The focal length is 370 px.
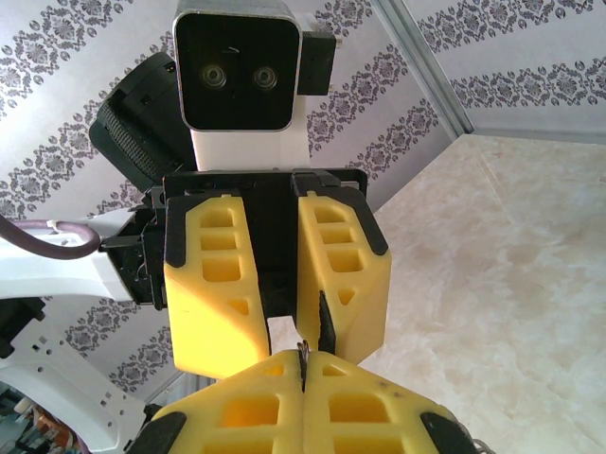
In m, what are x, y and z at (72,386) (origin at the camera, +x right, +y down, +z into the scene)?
(-0.263, 0.177, 0.420)

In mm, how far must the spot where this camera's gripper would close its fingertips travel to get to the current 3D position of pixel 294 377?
18

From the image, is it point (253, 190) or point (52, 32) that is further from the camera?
point (52, 32)

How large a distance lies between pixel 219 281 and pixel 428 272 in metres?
0.485

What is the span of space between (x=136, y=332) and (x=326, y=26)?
72.8 cm

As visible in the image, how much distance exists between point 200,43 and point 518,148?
0.639m

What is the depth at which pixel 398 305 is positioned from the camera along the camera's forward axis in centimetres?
53.9

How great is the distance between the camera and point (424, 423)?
0.197 ft

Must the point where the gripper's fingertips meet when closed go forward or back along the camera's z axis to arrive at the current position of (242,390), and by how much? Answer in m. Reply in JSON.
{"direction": "back", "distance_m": 0.021}

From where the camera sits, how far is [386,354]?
1.596ft

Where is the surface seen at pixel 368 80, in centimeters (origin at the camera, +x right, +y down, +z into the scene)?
(13.3, -30.6, 75.5)

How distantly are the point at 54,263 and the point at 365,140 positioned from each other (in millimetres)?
642

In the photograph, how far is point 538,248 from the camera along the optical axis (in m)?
0.452

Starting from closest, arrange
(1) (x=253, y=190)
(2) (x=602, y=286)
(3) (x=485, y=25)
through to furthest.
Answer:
(1) (x=253, y=190)
(2) (x=602, y=286)
(3) (x=485, y=25)

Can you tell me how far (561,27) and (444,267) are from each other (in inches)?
13.71

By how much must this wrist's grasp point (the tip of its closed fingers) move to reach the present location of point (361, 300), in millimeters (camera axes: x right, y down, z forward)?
(16, -16, 11)

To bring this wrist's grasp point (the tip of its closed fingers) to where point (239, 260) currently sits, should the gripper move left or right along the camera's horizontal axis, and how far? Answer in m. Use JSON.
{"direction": "left", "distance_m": 0.020}

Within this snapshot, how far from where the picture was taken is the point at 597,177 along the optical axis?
0.470m

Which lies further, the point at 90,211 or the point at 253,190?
the point at 90,211

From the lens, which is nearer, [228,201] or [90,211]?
[228,201]

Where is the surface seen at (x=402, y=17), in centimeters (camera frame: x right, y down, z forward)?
(19.2, -41.1, 71.1)

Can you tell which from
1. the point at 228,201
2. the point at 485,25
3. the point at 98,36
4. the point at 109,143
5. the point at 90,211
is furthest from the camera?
the point at 90,211

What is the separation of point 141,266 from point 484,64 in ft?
2.150

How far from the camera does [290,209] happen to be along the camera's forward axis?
0.159m

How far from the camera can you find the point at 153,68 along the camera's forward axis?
0.662ft

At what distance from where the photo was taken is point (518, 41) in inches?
21.62

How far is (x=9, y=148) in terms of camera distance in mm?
638
